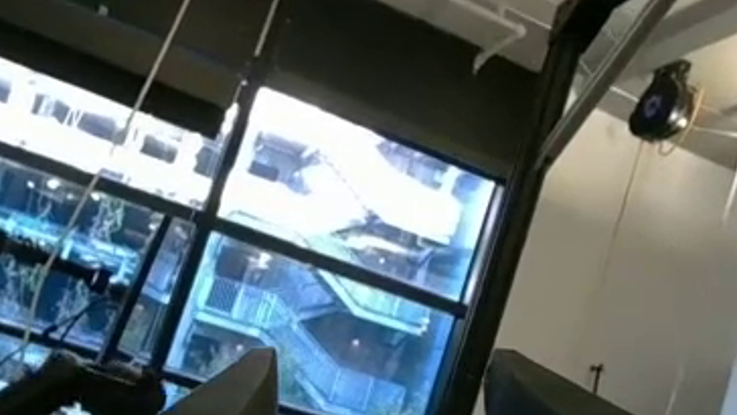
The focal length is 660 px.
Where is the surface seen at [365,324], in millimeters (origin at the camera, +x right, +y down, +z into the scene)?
(-23, 670, 3702)

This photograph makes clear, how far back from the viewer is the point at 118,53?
10.671 ft

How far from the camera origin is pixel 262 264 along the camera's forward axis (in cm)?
354.9

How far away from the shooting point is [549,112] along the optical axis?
2.933 feet

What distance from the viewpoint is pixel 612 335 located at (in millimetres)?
3542

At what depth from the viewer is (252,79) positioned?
3461 mm

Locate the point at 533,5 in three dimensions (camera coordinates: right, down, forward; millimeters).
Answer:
(801, -987, 3368)

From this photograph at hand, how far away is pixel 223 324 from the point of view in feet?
11.44

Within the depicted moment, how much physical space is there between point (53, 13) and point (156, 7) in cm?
49.3

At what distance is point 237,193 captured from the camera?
350.6cm

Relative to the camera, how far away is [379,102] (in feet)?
11.93

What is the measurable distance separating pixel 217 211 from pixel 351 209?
736 millimetres

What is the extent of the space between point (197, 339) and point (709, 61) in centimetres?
286.9

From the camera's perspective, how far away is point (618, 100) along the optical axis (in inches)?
140.52

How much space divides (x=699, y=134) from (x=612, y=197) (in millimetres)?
588

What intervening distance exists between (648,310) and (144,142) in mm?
2814

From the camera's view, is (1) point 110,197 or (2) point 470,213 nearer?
(1) point 110,197

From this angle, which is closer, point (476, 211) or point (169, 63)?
point (169, 63)

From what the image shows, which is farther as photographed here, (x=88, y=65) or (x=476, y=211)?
(x=476, y=211)

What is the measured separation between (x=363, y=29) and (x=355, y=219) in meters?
1.03

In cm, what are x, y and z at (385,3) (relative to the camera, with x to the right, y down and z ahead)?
(8.4, -110.8, 369.5)
